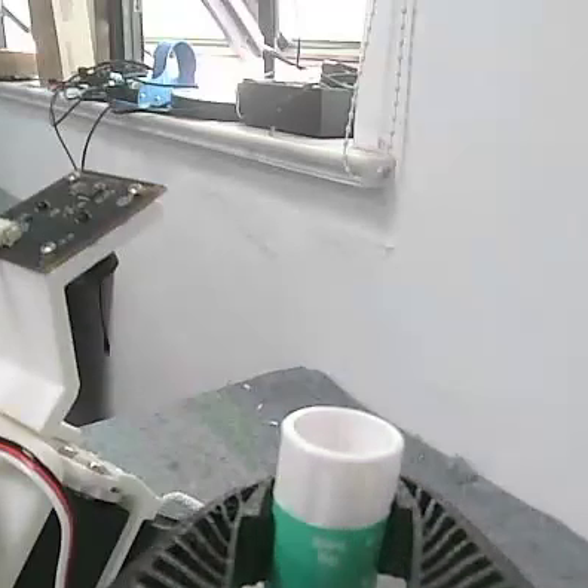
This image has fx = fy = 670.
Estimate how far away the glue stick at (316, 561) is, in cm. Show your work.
True size ~ 1.8 cm
Endpoints: (272, 557), (378, 568)
Size in pixels = sqrt((378 - 272)**2 + (568 - 557)**2) = 107 px
Depth = focal length * true size / size in pixels = 670 * 1.8 / 107 = 11.3 cm
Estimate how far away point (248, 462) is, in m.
0.60
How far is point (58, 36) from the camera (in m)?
1.13
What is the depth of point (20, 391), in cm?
16.6
